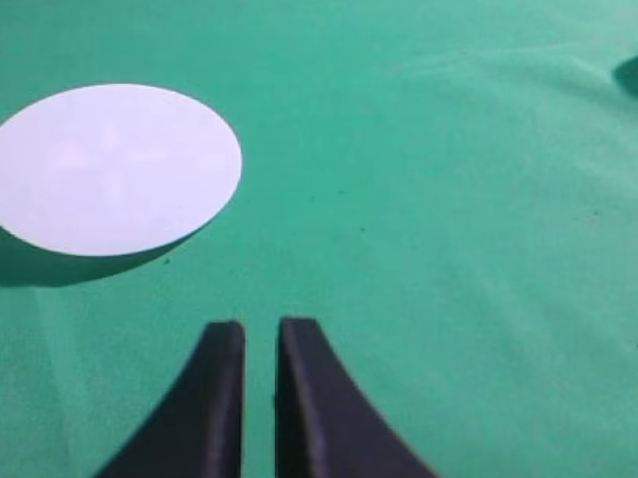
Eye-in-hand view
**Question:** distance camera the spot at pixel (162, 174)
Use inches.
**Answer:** 13.3

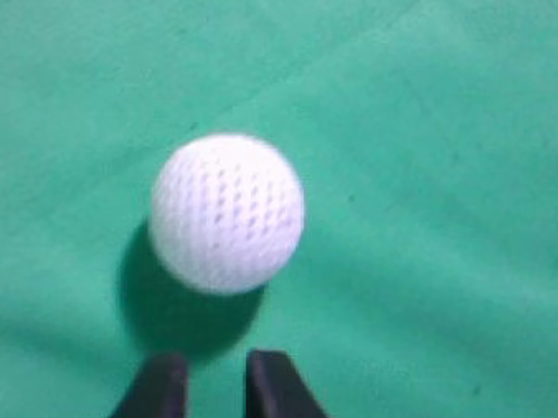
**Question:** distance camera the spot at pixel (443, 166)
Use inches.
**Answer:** 9.8

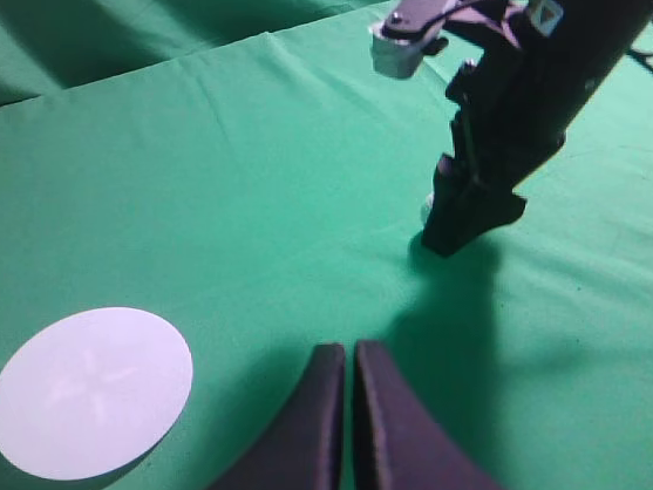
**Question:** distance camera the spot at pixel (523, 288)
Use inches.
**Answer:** 15.4

